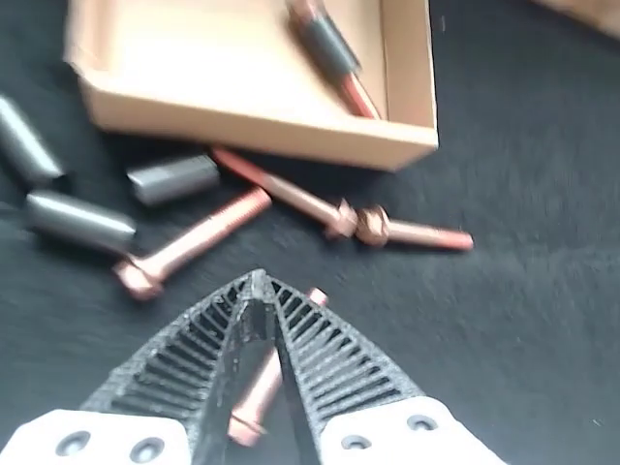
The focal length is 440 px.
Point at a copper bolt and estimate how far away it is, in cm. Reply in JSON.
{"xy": [142, 275], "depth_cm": 16.9}
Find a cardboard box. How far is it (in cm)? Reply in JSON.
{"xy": [197, 70], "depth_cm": 21.2}
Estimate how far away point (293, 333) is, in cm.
10.3
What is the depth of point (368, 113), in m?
0.235
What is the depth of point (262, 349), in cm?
19.4
